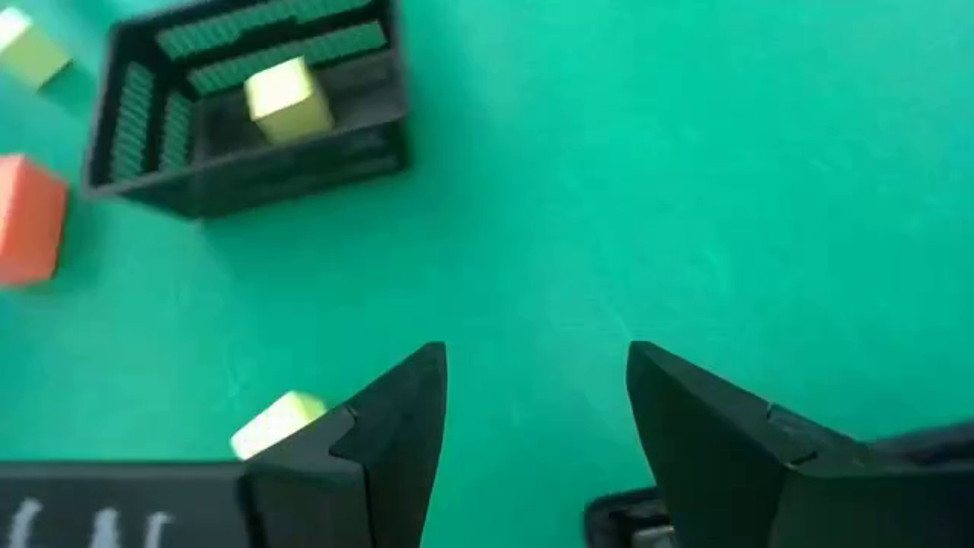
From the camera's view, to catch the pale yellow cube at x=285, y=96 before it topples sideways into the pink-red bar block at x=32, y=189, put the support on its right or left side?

left

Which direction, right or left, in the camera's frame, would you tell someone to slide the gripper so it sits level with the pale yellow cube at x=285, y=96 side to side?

left

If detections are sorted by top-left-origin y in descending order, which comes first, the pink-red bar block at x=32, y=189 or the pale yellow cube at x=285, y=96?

the pink-red bar block

